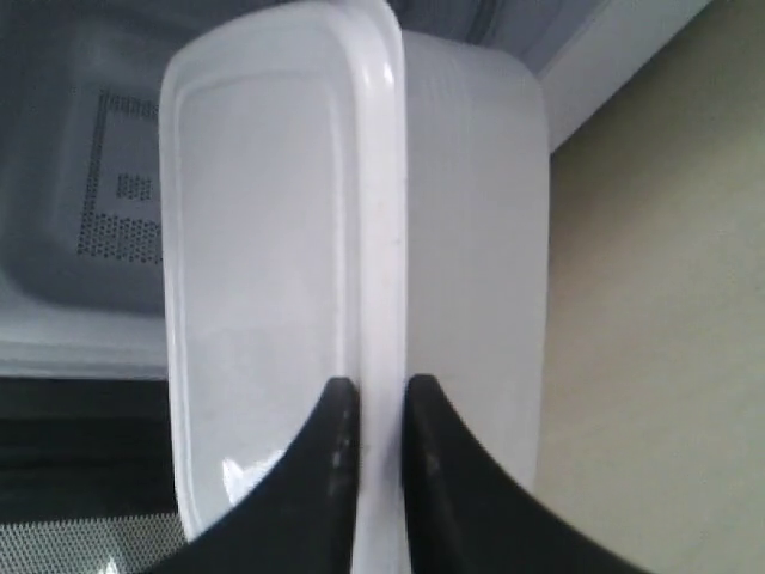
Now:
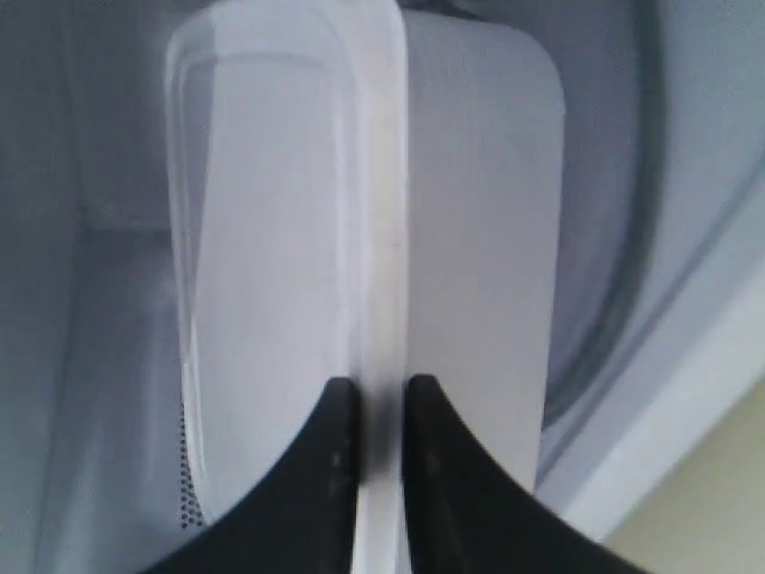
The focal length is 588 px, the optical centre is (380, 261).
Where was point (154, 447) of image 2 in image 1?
[65, 188]
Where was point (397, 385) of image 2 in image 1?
moved
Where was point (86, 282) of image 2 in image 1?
[21, 29]
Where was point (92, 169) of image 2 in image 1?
out of view
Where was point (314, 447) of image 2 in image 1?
on the gripper
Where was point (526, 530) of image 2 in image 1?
on the gripper
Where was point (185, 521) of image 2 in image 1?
[84, 252]
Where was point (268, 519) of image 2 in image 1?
on the gripper
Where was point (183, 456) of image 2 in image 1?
[89, 202]
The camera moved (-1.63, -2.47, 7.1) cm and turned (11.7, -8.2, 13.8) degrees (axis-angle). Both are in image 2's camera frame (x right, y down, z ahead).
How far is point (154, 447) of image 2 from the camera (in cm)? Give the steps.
Match in image 1: (65, 188)
Lens distortion: small
Corrected for the turn = (65, 188) rotated by (-11.7, 8.2, -13.8) degrees = (170, 372)
Disparity in y = 372 - 447 = -75 px
Pixels from centre = 372 - 261 = 111 px
Depth = (focal length × move down - pixels from centre × move ahead) / disparity = (588 × (-2.47) - 111 × 7.1) / (-75) = (-1452.36 - 788.1) / (-75) = -2240.46 / (-75) = 29.9 cm
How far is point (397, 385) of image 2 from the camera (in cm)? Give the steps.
Match in image 1: it moved, so can't triangulate
Depth by eye ≈ 11.5 cm
